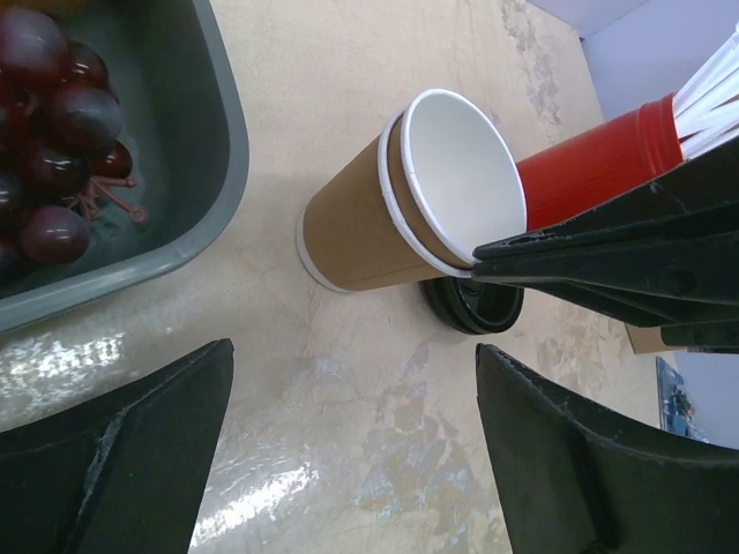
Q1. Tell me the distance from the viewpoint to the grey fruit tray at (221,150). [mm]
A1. around 179 millimetres

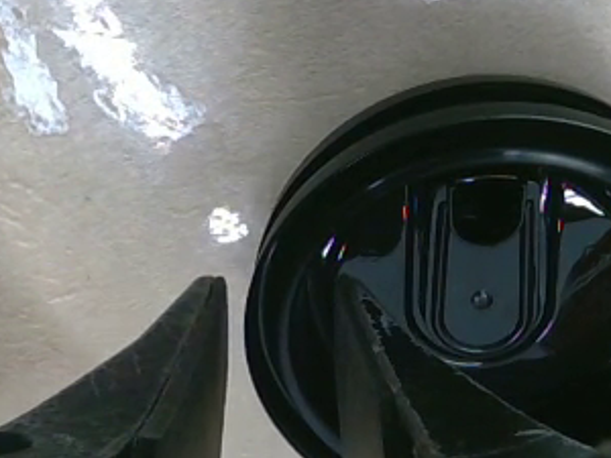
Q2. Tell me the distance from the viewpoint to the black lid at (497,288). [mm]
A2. around 151 millimetres

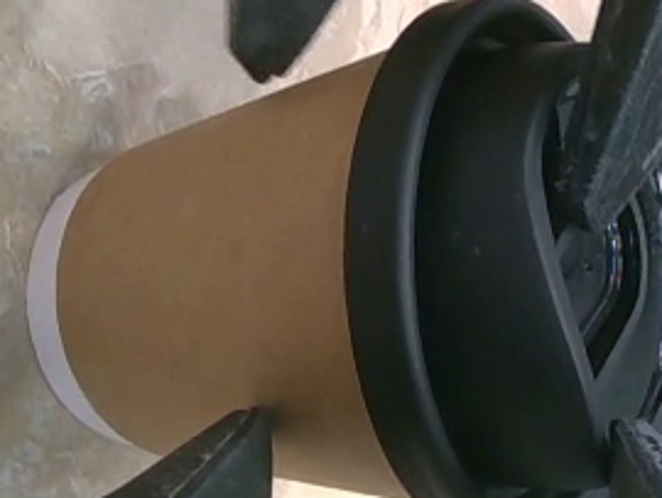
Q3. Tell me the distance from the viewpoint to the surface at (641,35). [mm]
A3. around 120 millimetres

